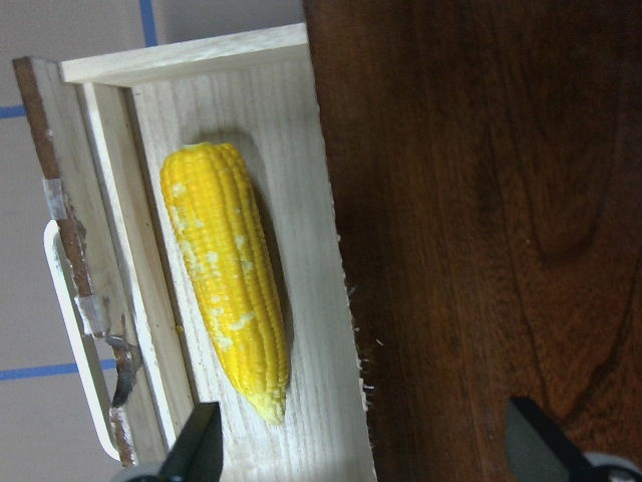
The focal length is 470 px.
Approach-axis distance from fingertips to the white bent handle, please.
Roughly 5.0 in.

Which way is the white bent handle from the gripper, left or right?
Pretty sure it's left.

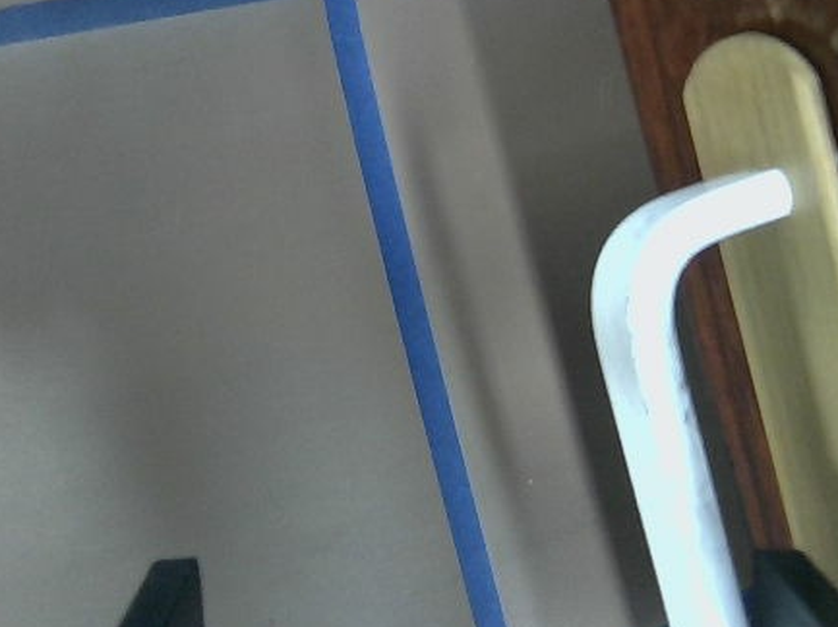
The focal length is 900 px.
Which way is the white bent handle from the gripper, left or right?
Pretty sure it's right.

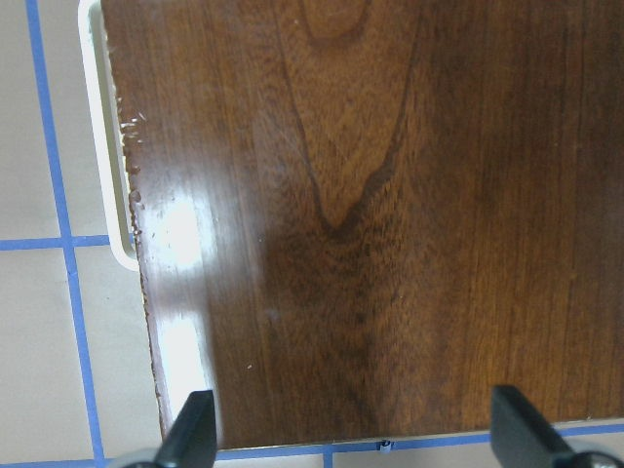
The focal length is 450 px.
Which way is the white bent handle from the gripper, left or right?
Pretty sure it's left.

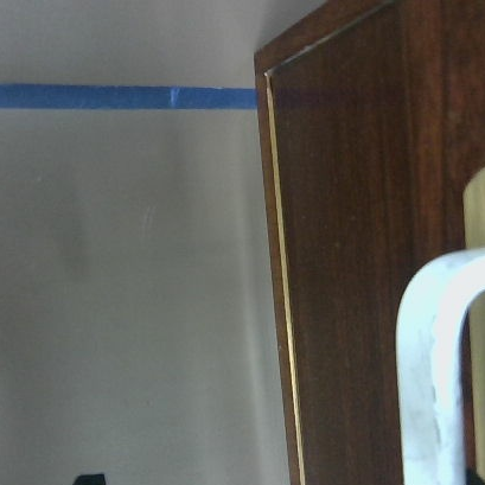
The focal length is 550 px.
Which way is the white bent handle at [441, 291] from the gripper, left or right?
Pretty sure it's right.

